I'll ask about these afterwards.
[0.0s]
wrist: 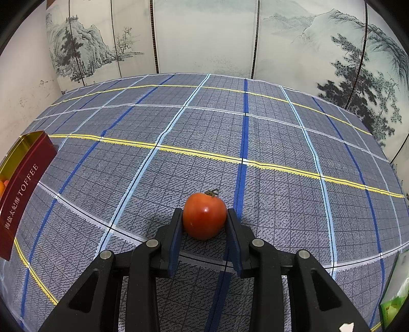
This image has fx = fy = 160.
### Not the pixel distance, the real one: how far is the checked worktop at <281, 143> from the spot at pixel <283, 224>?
11.6 cm

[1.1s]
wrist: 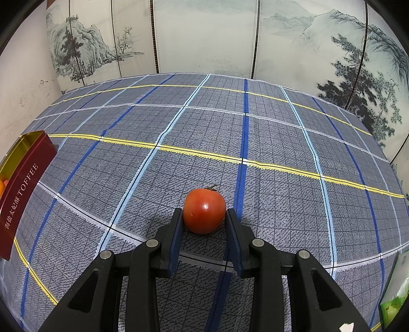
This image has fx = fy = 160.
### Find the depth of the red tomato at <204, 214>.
10.1 cm

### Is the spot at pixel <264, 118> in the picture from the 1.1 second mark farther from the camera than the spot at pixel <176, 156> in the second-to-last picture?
yes

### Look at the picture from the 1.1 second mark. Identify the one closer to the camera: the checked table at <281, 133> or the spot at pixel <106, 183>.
the spot at pixel <106, 183>

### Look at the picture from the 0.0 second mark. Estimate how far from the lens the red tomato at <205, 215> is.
10.0 cm

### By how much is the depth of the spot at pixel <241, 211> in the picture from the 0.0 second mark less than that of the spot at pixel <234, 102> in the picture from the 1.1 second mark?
13.2 cm

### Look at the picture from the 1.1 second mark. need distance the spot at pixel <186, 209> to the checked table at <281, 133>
18.1 cm

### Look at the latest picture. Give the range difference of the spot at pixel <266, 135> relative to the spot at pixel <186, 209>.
9.2 cm

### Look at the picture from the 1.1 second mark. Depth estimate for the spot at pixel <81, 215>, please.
12.3 cm

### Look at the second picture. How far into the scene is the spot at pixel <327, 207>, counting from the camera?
12.7 cm

